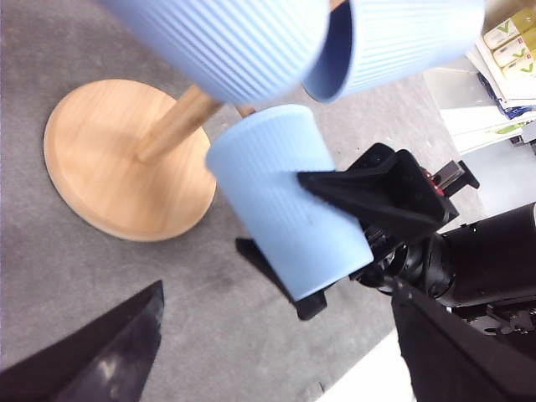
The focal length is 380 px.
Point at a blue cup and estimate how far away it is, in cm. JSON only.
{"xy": [313, 244], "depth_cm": 22.2}
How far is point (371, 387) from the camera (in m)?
0.44
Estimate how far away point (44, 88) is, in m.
0.32
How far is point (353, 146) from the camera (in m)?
0.59
